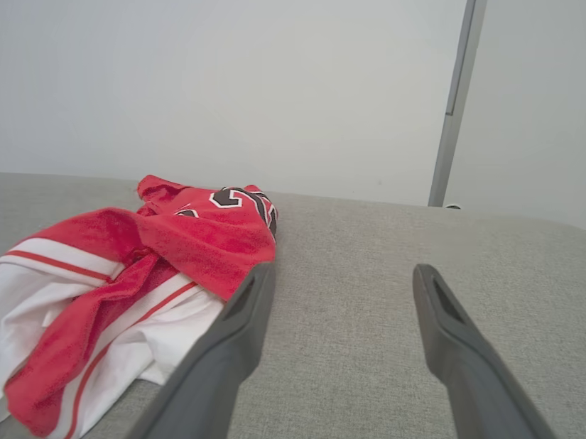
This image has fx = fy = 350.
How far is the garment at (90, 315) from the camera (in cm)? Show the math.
True size ~ 10.7 cm
Opposite edges: (35, 233), (134, 379)
Size in the image = sqrt((134 - 35)**2 + (379 - 233)**2) = 176 px
Depth = focal length * true size / size in the image = 350 * 10.7 / 176 = 21.3 cm
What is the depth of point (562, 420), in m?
0.214
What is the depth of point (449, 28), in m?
0.565
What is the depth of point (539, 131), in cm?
66.1
